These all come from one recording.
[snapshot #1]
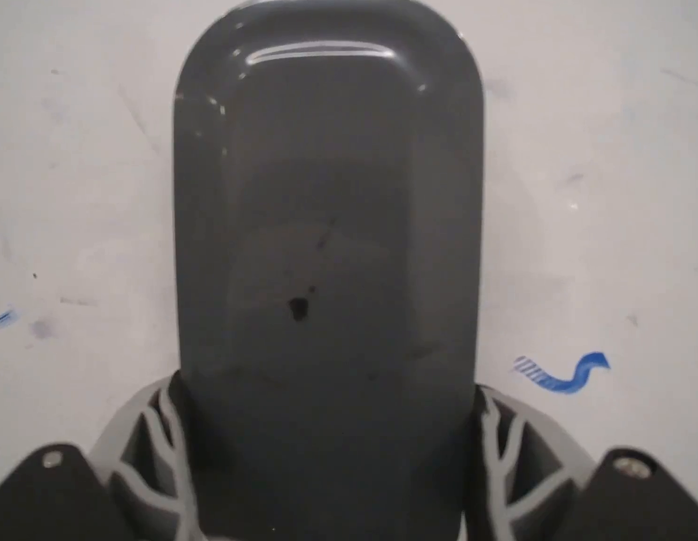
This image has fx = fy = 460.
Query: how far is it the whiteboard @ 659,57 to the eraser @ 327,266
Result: 8.6 cm
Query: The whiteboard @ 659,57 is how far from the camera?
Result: 9.1 cm
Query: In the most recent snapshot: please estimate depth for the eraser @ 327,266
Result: 8.7 cm
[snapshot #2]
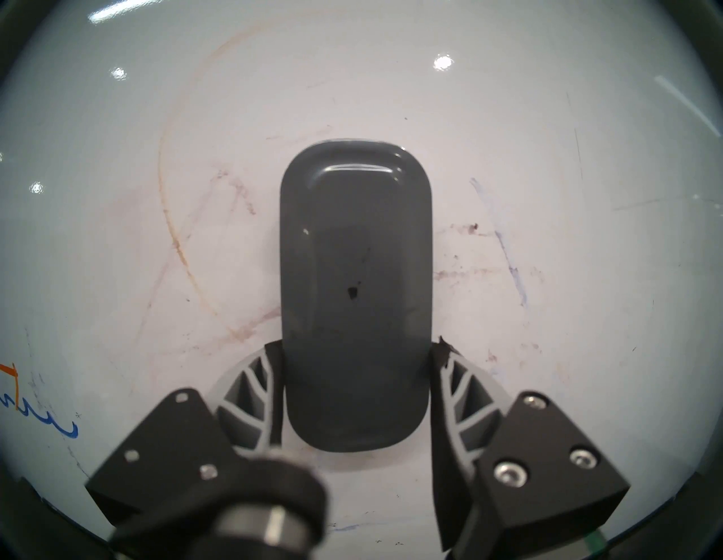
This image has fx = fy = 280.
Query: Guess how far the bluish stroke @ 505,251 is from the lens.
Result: 13.4 cm
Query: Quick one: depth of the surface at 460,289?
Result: 13.2 cm
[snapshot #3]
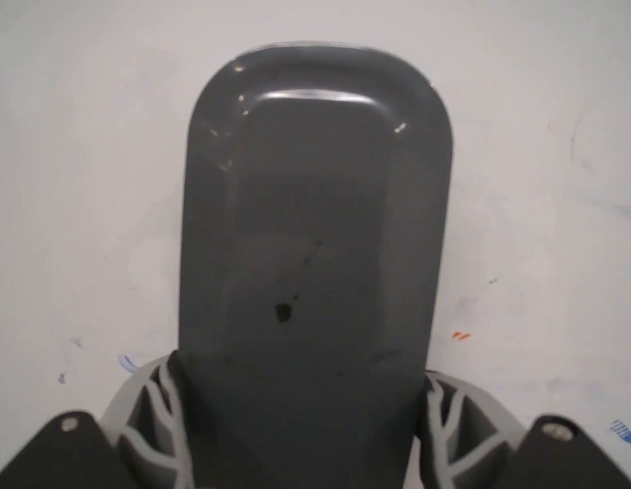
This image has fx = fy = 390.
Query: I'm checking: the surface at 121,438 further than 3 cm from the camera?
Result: Yes
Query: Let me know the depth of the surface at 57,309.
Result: 12.4 cm
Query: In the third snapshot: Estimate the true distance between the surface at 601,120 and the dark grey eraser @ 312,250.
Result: 8.0 cm
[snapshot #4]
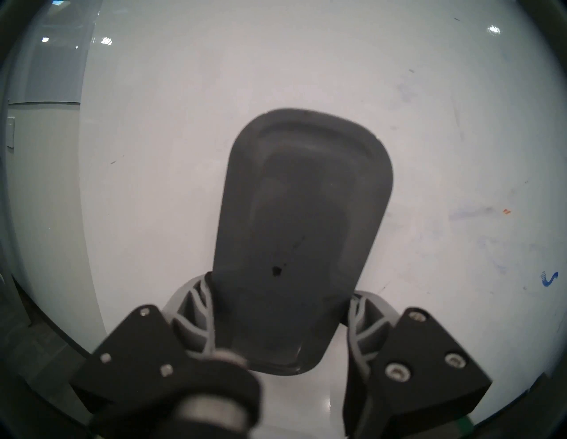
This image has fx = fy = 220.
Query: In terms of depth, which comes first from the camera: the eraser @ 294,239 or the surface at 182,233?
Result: The eraser @ 294,239
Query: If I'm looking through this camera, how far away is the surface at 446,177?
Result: 8.3 cm
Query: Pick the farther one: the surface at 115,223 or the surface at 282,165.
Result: The surface at 115,223
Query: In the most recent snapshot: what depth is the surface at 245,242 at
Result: 8.9 cm
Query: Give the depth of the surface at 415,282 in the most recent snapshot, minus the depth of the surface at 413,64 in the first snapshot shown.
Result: 2.3 cm
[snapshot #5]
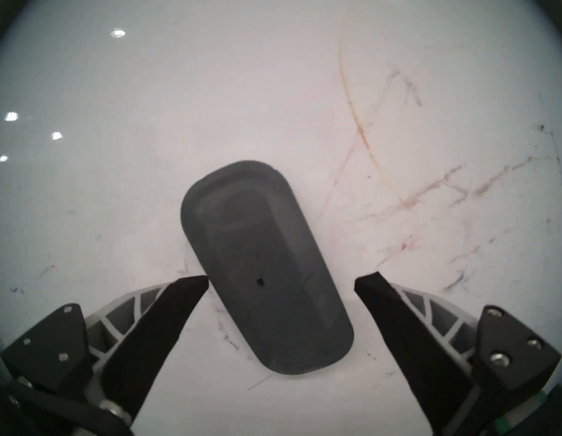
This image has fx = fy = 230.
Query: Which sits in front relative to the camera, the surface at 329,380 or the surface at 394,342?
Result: The surface at 394,342
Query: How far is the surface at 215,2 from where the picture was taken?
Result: 10.5 cm
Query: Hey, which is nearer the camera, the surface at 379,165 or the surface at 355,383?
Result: The surface at 379,165
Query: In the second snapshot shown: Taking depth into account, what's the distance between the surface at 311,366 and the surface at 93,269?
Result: 11.3 cm
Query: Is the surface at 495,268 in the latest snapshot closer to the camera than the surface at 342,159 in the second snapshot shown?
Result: No
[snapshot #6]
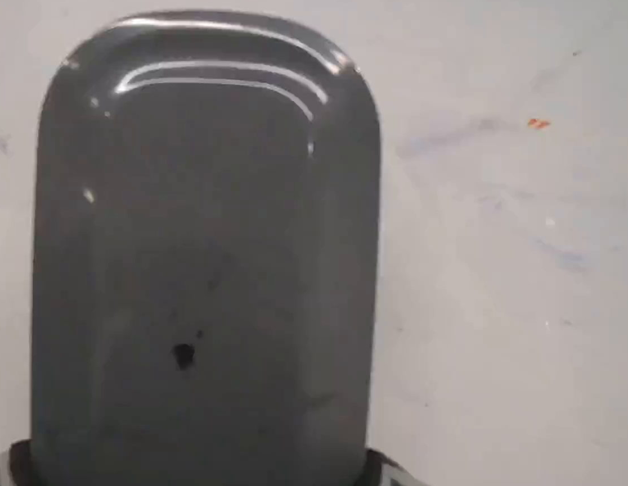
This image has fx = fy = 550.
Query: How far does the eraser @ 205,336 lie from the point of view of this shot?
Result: 9.1 cm
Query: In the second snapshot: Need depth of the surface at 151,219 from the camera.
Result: 11.2 cm
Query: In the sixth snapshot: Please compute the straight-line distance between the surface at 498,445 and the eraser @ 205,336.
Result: 8.8 cm
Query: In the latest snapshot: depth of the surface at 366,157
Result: 9.7 cm
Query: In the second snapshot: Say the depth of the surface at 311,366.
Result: 10.6 cm
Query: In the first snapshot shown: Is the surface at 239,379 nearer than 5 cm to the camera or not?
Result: No
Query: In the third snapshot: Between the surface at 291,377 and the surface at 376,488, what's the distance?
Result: 3.8 cm
